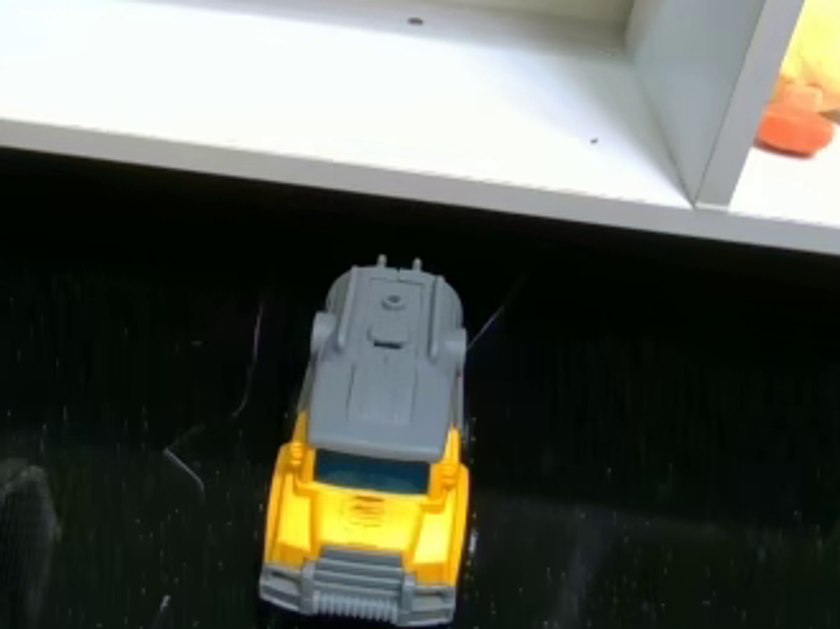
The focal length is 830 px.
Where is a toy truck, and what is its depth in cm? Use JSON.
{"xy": [372, 477], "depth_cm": 23.4}
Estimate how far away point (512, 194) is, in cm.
30.0
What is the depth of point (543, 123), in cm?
34.1
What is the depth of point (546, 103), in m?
0.359
